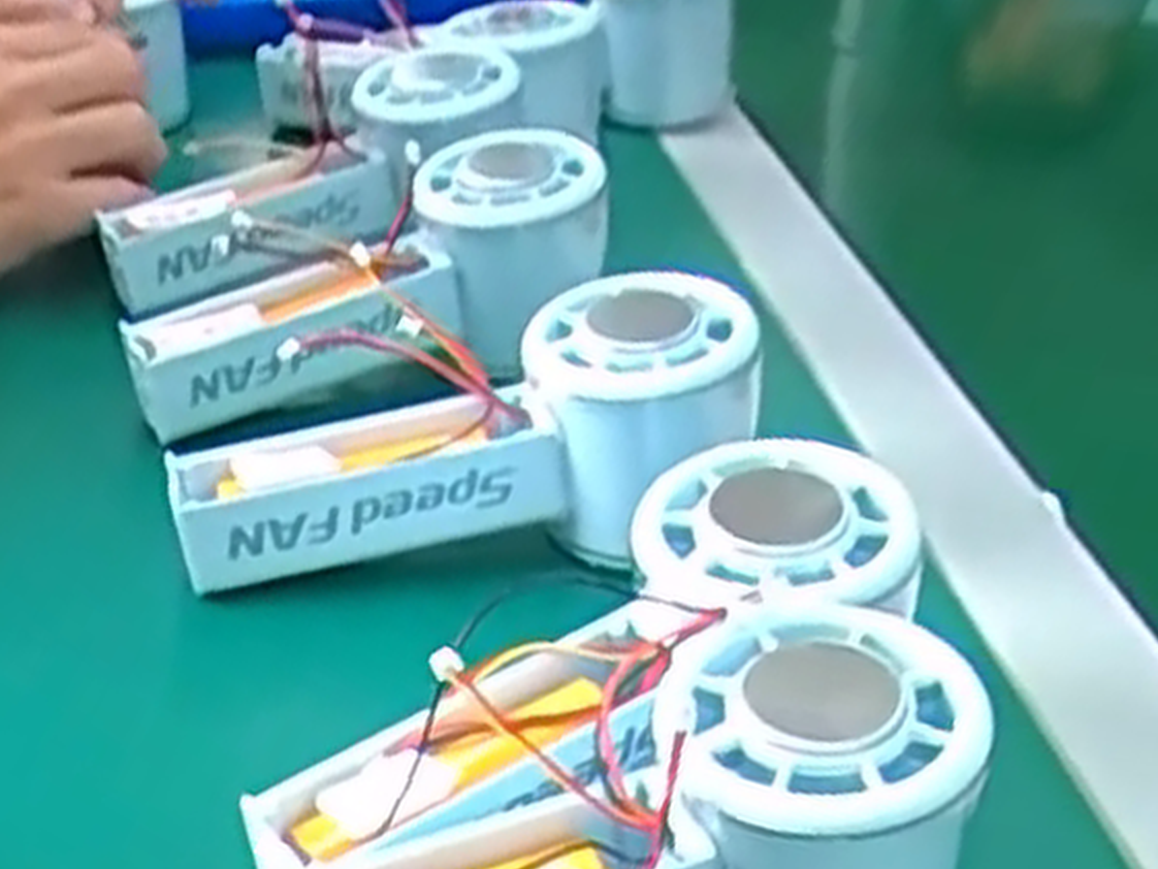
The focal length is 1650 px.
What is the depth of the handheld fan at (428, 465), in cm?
42.0
